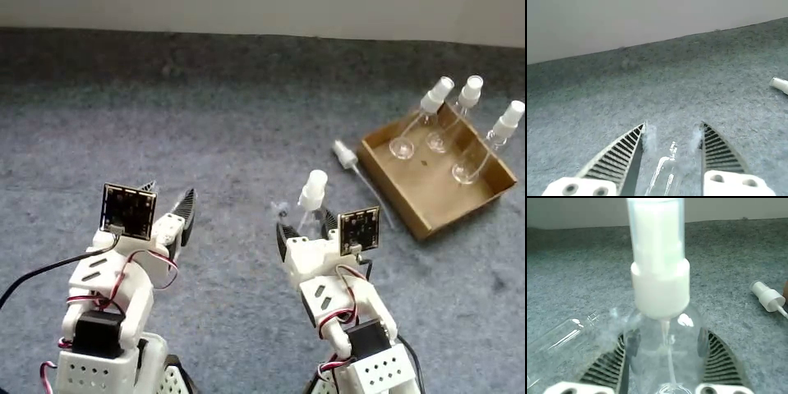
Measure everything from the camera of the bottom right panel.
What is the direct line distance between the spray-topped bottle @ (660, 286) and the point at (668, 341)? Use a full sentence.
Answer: Between the spray-topped bottle @ (660, 286) and the point at (668, 341), the distance is 32 mm.
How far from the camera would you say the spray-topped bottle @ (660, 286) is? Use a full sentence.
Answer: From the viewpoint of this photo, the spray-topped bottle @ (660, 286) is 82 mm away.
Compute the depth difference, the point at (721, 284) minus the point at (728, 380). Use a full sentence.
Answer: The depth of the point at (721, 284) minus the depth of the point at (728, 380) comes out to 186 mm.
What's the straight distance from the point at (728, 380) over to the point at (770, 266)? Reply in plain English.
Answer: Straight-line distance, the point at (728, 380) to the point at (770, 266): 248 mm.
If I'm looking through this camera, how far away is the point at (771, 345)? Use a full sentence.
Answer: The camera is separated from the point at (771, 345) by 193 mm.
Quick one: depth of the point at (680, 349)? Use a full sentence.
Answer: The estimated depth of the point at (680, 349) from the camera is 97 mm.
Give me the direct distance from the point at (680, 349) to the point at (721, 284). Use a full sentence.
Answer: Measured in 3D, the distance from the point at (680, 349) to the point at (721, 284) is 193 mm.
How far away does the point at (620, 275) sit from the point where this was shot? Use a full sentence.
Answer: The point at (620, 275) is at a depth of 338 mm.
